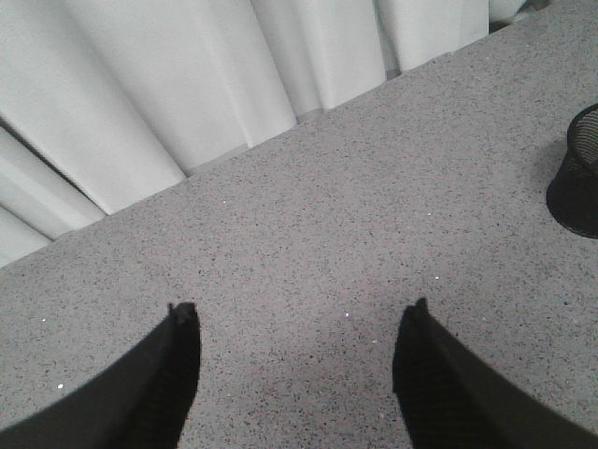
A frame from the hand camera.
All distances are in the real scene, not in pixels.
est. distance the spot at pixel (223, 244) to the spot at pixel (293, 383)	171 millimeters
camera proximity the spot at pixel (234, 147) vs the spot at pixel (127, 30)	the spot at pixel (127, 30)
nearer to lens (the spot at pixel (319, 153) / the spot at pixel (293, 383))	the spot at pixel (293, 383)
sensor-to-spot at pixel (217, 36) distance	429 millimeters
